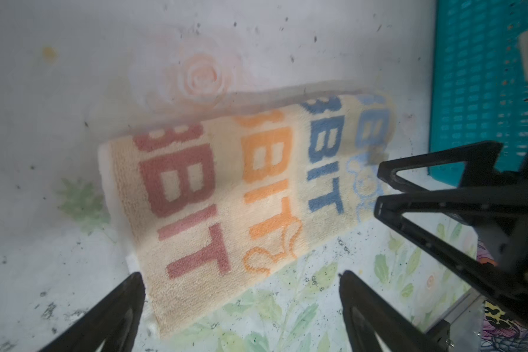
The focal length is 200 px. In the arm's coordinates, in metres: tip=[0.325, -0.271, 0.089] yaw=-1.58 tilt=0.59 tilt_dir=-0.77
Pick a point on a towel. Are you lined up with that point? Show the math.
Towel: at (227, 194)
Spot straight below the gripper: (209, 242)
Offset right in the image ≈ 0.013 m
Offset up in the image ≈ 0.033 m
Image right, in the arm's axes = (cos(yaw), sin(yaw)) = (cos(-1.58), sin(-1.58)) = (-0.009, -1.000)
Image up, in the arm's axes = (-sin(yaw), cos(yaw)) = (1.000, -0.009)
Move = offset right · image right + offset up · image up = 0.013 · (-0.009, -1.000) + 0.033 · (1.000, -0.009) = (0.033, -0.013) m
New position = tip + move = (0.325, -0.271) + (0.033, -0.013) = (0.358, -0.284) m
Length of the move = √(0.033² + (-0.013)²) = 0.035 m
Lined up (within 0.02 m)? 0.035 ≥ 0.02, so no
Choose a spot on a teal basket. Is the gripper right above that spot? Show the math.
Teal basket: at (479, 71)
Spot straight below the gripper: (209, 242)
Offset right in the image ≈ 0.321 m
Offset up in the image ≈ 0.153 m
Image right, in the arm's axes = (cos(yaw), sin(yaw)) = (cos(-1.58), sin(-1.58)) = (-0.009, -1.000)
Image up, in the arm's axes = (-sin(yaw), cos(yaw)) = (1.000, -0.009)
Move = offset right · image right + offset up · image up = 0.321 · (-0.009, -1.000) + 0.153 · (1.000, -0.009) = (0.150, -0.322) m
New position = tip + move = (0.325, -0.271) + (0.150, -0.322) = (0.475, -0.593) m
Length of the move = √(0.150² + (-0.322)²) = 0.355 m
Lined up (within 0.02 m)? 0.355 ≥ 0.02, so no
